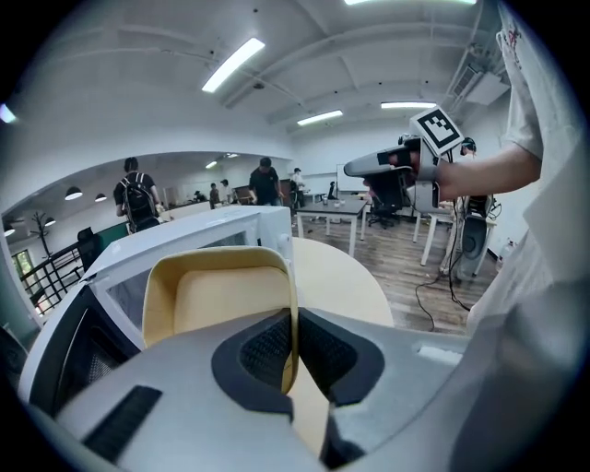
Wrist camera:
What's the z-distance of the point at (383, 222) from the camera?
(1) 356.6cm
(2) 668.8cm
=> 1
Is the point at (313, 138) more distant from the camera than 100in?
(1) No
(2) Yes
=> 2
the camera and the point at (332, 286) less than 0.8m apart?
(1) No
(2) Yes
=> 2
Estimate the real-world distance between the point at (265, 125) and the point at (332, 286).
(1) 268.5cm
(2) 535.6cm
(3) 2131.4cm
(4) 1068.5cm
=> 2
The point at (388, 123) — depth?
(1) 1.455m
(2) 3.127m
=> 2
